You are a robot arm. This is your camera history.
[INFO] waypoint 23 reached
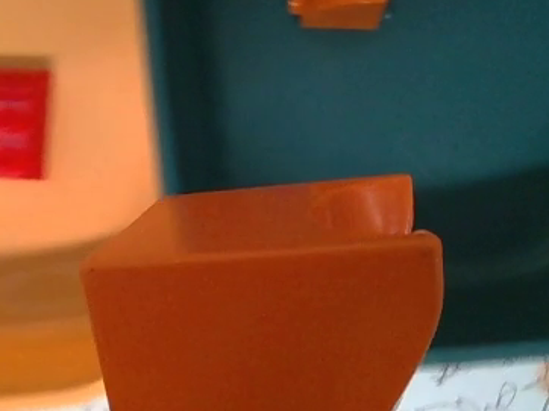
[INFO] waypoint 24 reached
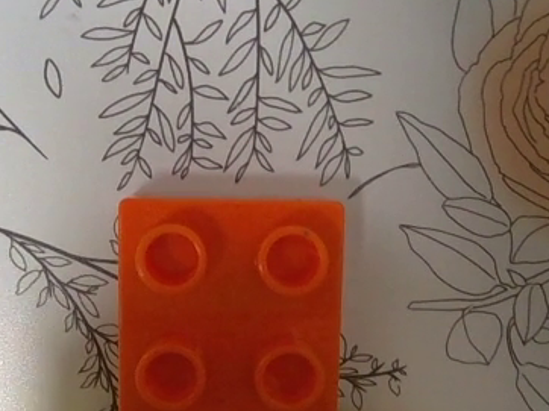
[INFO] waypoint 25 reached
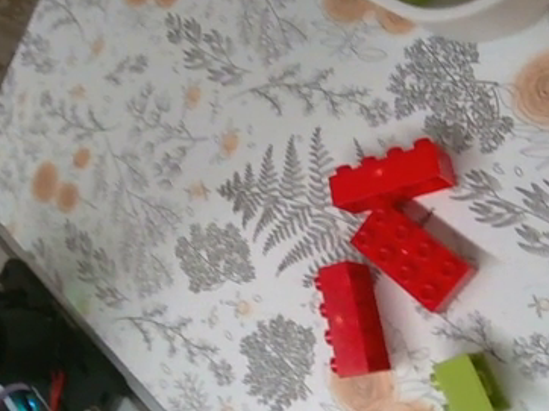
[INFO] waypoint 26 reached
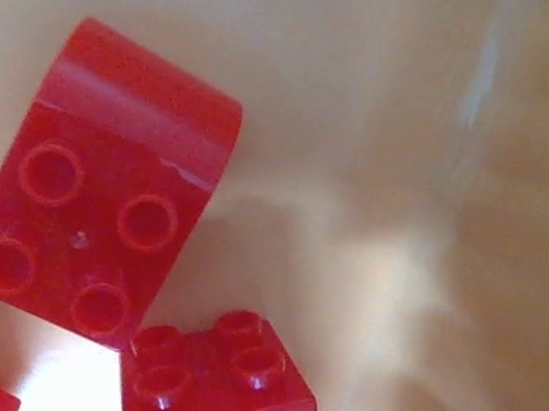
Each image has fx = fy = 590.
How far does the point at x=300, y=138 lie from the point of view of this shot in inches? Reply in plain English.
4.6in or so.

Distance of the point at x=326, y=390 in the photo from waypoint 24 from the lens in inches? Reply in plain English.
I'd say 3.3in.

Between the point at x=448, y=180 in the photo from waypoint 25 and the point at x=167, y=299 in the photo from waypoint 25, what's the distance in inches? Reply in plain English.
I get 8.9in.

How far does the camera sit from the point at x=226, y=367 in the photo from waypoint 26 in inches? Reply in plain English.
Estimated at 4.2in.

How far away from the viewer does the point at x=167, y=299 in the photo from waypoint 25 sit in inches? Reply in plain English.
Maybe 17.5in.

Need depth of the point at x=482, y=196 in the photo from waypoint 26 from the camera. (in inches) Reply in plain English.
Around 4.7in.

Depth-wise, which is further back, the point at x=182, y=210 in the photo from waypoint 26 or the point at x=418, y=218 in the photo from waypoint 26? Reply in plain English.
the point at x=418, y=218 in the photo from waypoint 26

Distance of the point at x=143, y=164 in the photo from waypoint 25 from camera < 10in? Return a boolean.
False

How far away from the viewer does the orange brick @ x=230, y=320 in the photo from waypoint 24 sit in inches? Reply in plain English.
3.2in.

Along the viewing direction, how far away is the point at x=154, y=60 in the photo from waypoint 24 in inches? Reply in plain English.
Estimated at 3.5in.

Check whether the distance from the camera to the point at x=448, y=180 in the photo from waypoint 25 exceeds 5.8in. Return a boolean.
True

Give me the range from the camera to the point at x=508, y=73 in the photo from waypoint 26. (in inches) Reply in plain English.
That's 4.7in.

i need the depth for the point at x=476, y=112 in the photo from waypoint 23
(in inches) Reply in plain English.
9.3in, roughly.

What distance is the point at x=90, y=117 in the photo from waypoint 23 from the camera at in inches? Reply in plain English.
Around 9.7in.

